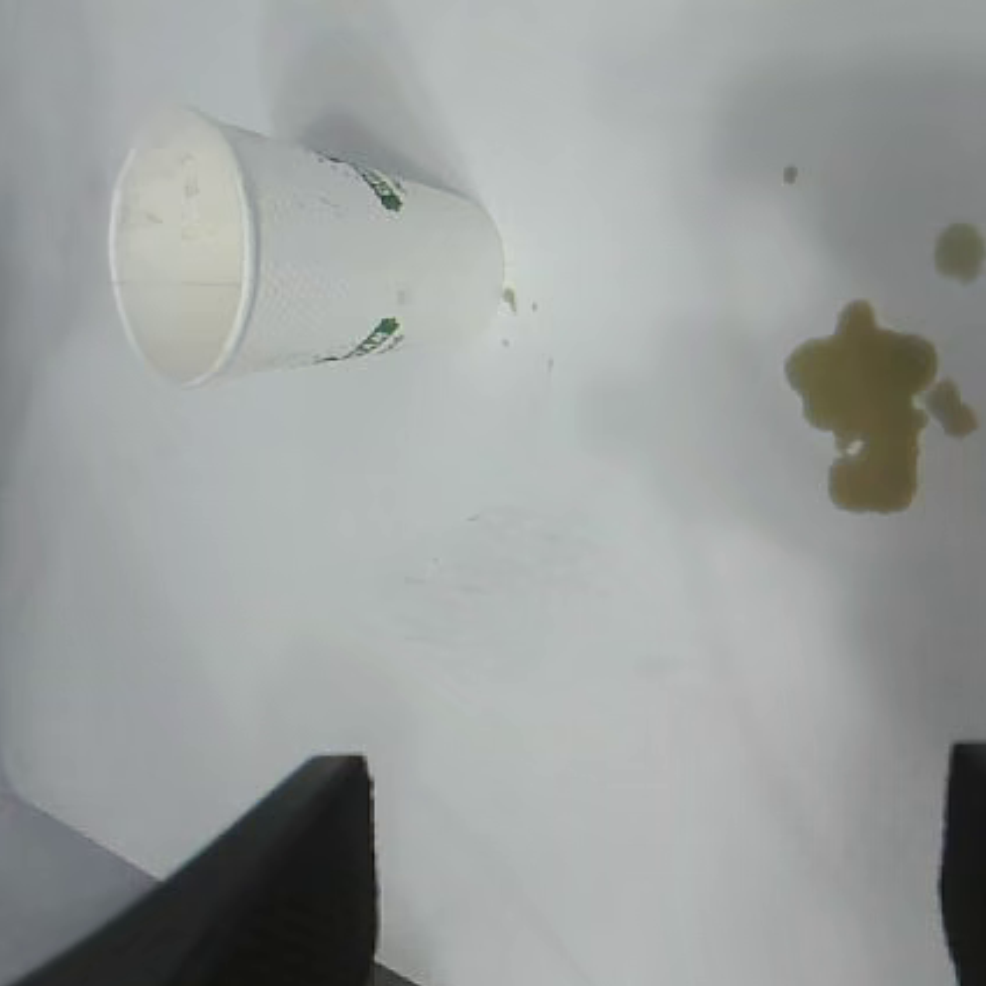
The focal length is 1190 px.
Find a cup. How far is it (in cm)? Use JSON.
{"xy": [263, 254], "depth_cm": 35.2}
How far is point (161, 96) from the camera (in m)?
0.60
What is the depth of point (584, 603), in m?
0.44
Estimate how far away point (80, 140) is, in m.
0.66
